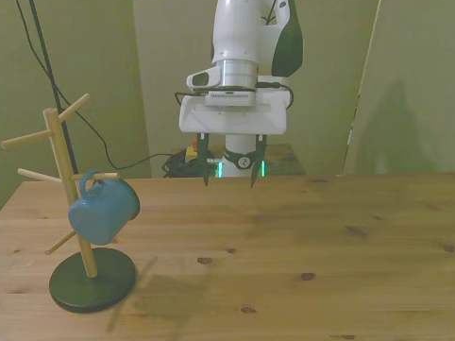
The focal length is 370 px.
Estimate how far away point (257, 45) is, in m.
0.66
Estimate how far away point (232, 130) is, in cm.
68.3
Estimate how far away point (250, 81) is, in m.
0.65
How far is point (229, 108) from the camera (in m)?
0.68
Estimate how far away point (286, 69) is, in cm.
72.8
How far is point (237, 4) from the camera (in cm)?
63.3
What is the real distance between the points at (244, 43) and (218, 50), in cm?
4.7
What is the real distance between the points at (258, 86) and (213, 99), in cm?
8.3
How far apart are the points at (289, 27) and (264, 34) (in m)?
0.05
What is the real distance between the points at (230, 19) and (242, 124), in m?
0.18
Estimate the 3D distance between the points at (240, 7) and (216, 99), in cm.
15.6
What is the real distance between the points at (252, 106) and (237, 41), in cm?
11.3
